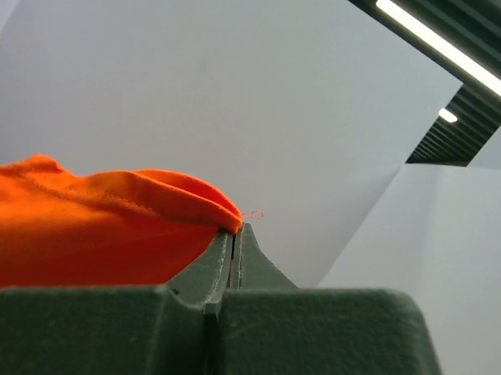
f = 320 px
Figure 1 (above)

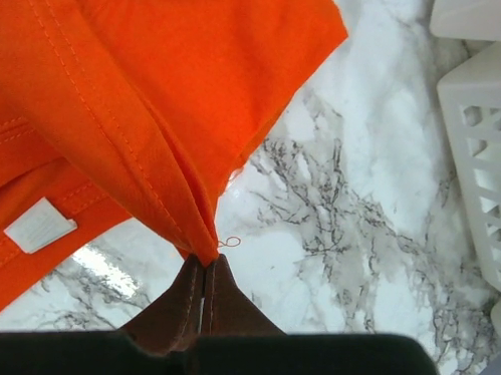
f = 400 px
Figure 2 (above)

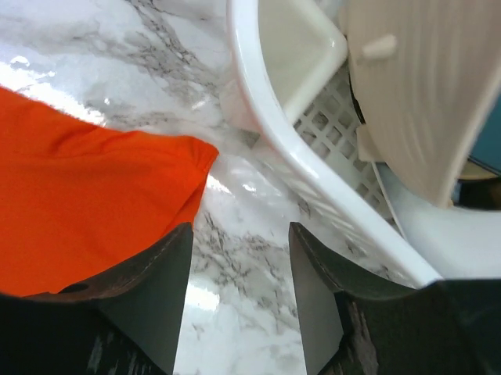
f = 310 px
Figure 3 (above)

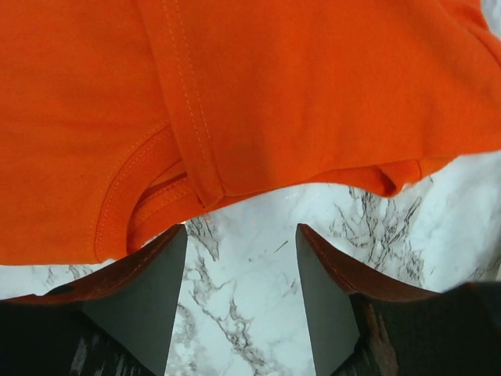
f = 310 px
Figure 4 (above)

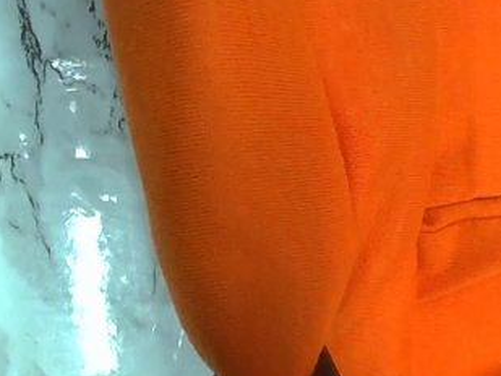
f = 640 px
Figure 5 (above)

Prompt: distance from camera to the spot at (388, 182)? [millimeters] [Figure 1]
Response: I'd say 907 mm.

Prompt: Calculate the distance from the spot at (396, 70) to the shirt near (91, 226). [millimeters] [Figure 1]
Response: Just about 924 mm.

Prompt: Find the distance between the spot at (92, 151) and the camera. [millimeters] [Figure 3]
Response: About 245 mm from the camera.

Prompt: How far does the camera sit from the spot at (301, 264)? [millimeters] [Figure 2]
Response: Roughly 264 mm from the viewpoint.

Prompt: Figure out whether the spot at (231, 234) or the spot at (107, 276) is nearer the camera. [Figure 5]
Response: The spot at (231, 234) is in front.

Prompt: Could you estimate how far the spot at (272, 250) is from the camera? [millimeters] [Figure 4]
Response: Estimated at 226 mm.

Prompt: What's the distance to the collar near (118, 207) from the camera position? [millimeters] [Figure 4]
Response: 185 mm, roughly.

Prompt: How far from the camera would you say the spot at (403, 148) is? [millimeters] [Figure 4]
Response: The depth is 186 mm.

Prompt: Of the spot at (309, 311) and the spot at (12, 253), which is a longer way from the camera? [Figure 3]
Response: My answer is the spot at (12, 253).

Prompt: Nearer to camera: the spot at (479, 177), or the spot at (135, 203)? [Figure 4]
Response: Looks like the spot at (135, 203).

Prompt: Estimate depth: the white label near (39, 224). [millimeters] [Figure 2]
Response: 189 mm.

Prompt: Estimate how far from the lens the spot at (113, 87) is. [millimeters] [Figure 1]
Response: 926 mm.

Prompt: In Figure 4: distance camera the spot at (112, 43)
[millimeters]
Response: About 160 mm.

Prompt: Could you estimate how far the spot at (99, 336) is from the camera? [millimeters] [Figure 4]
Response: The camera is 65 mm from the spot at (99, 336).

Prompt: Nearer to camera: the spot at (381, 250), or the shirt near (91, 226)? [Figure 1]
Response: Going with the shirt near (91, 226).

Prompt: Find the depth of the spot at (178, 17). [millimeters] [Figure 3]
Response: It's roughly 265 mm from the lens.

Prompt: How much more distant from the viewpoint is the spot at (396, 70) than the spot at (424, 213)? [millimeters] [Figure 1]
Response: By about 150 mm.

